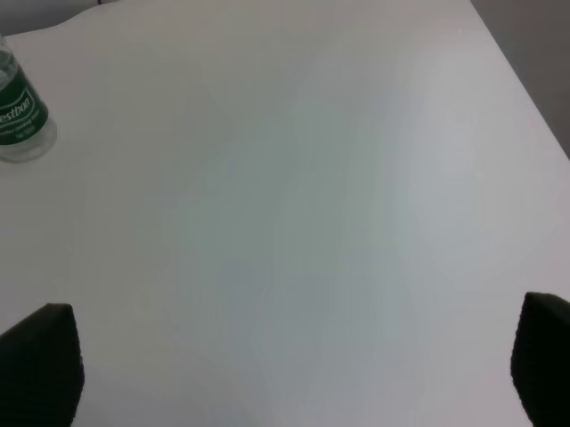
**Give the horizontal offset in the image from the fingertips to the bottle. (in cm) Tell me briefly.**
Roughly 17.8 centimetres to the left.

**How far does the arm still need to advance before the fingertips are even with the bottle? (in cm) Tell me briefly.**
Estimated 29.0 centimetres.

